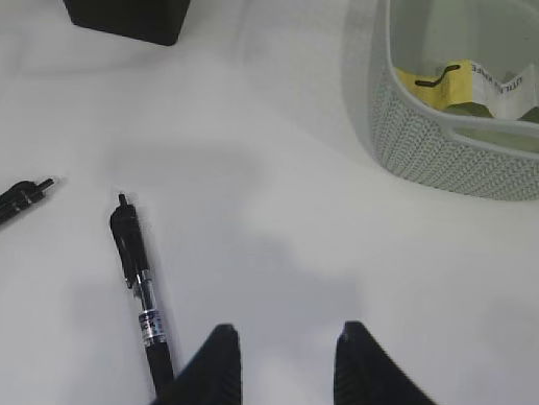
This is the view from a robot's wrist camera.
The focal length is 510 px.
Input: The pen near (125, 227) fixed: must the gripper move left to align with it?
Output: Yes
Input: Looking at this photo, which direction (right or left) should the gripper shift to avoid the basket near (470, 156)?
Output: Left
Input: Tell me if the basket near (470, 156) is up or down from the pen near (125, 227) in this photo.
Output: Up
